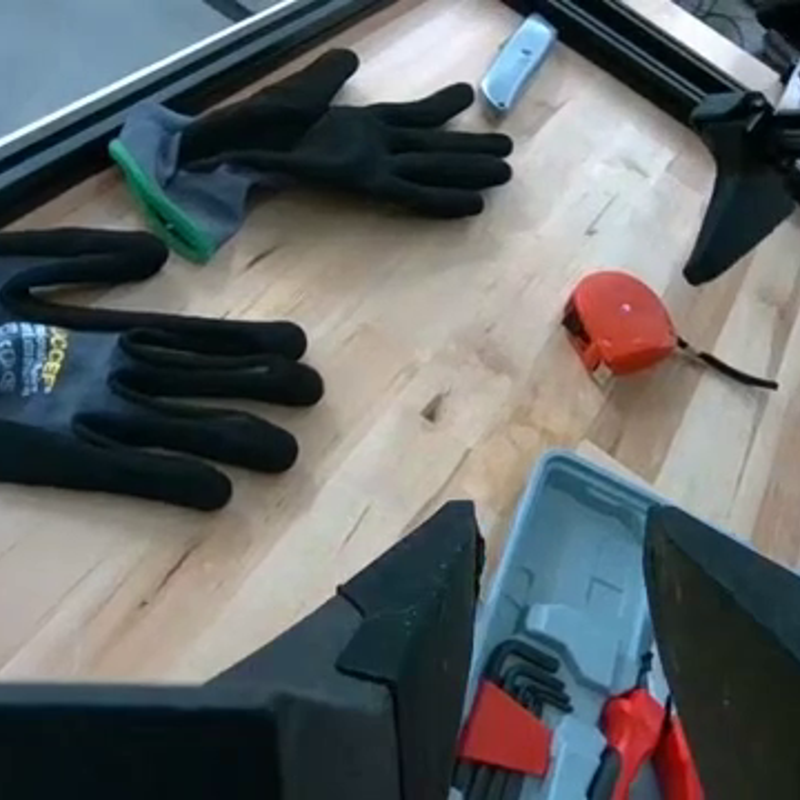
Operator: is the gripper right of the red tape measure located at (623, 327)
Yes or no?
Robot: No.
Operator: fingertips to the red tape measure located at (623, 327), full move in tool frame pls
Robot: Right 6.0 cm, down 3.9 cm, forward 28.9 cm.
